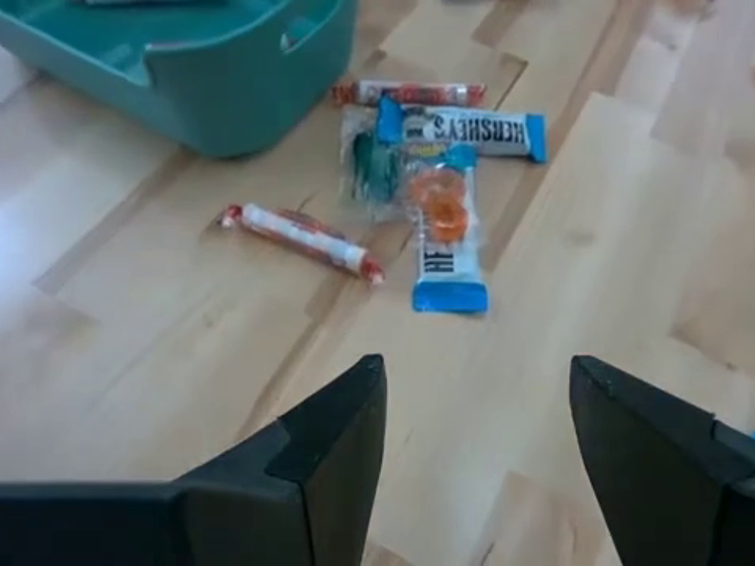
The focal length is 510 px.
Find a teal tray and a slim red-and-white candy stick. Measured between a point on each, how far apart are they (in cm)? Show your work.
Teal tray: at (217, 69), depth ≈ 20.3 cm
Slim red-and-white candy stick: at (288, 227), depth ≈ 23.6 cm
Offset across the image ≈ 6.2 cm
Depth offset = 23.6 - 20.3 = 3.3 cm
Total distance = √(offset across the image² + depth offset²) = √(6.2² + 3.3²) = 7.0 cm
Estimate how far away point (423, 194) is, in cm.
24.7
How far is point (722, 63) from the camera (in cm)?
34.3
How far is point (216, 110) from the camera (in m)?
0.223
